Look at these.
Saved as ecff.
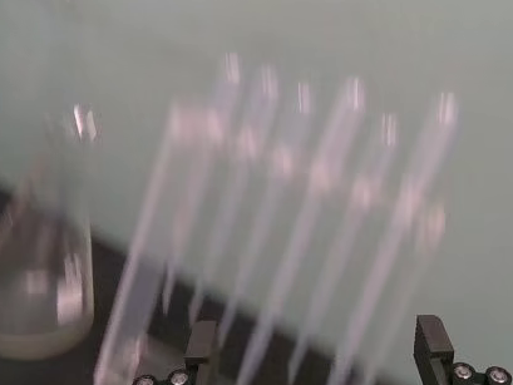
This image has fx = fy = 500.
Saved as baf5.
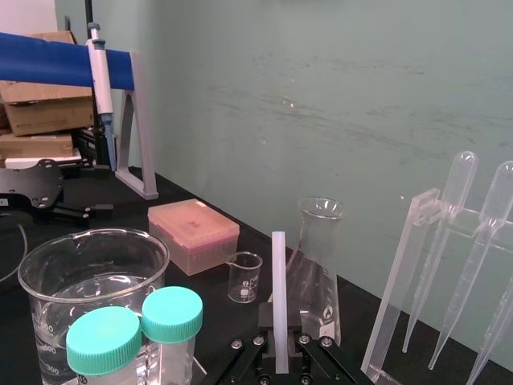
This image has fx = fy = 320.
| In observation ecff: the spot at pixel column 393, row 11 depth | 61.7 centimetres |
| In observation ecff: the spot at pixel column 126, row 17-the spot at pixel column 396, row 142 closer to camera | the spot at pixel column 396, row 142 |
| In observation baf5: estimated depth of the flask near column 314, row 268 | 28.3 centimetres |
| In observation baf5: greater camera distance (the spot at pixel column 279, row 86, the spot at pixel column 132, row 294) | the spot at pixel column 279, row 86 |
